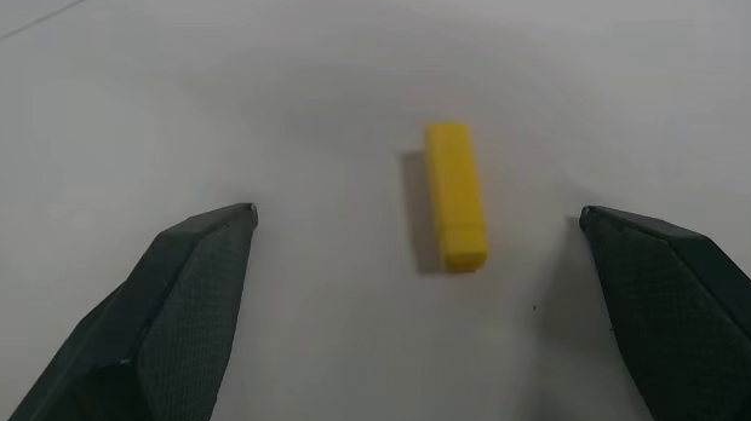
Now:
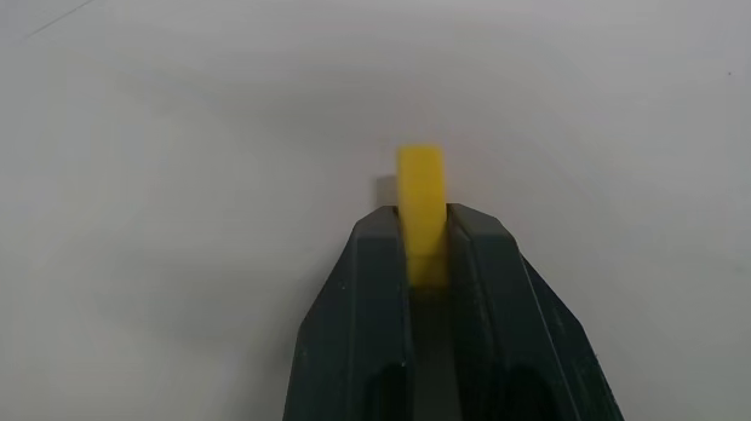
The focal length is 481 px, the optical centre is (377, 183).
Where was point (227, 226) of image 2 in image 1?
[300, 170]
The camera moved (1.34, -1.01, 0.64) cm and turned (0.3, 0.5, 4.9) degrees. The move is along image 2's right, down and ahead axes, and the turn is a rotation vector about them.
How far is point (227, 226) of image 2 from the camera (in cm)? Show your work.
Match in image 1: (300, 170)
Lens distortion: small
Without the rotation = (300, 170) rotated by (-0.3, -0.5, -4.9) degrees = (295, 179)
Parallax in x = 295 - 227 = 68 px
Pixels from centre = 295 - 377 = -82 px
Depth = (focal length · move right - pixels from centre · move ahead) / parallax = (481 · 1.34 - (-82) · 0.64) / 68 = (644.54 - (-52.48)) / 68 = 697.02 / 68 = 10.3 cm
